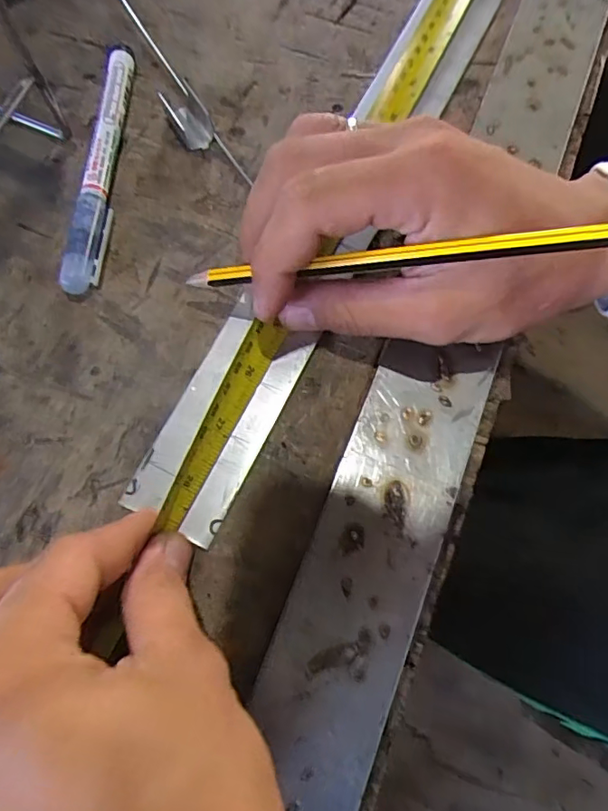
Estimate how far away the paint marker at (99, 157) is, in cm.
25.5
